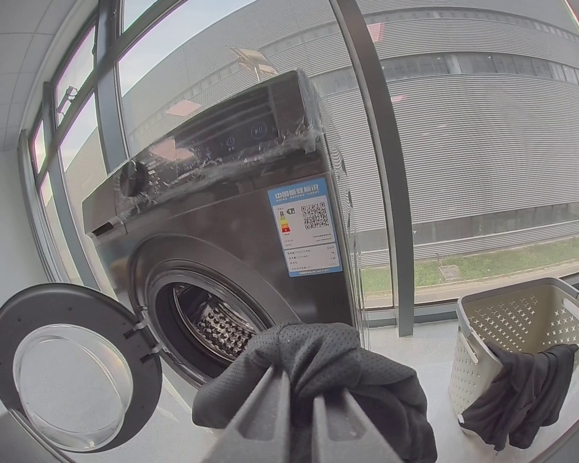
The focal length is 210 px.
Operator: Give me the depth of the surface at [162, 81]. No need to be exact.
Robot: ~100 cm
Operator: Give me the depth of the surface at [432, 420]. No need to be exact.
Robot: ~40 cm
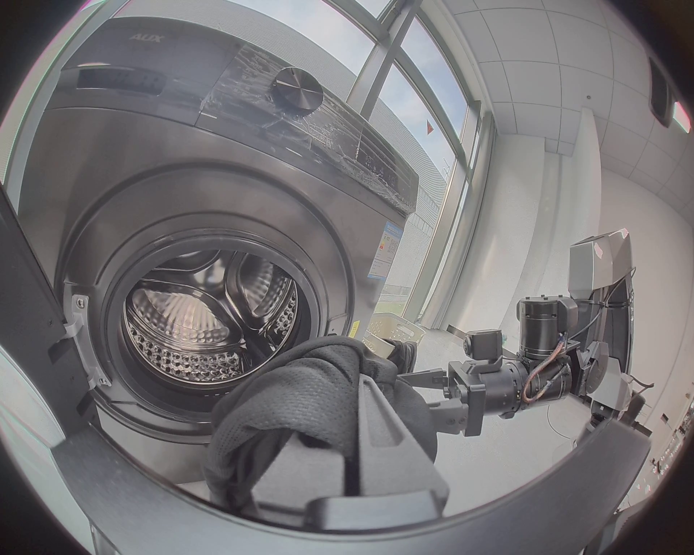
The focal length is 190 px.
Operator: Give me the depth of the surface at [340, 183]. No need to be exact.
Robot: ~24 cm
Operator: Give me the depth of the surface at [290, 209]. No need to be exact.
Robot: ~22 cm
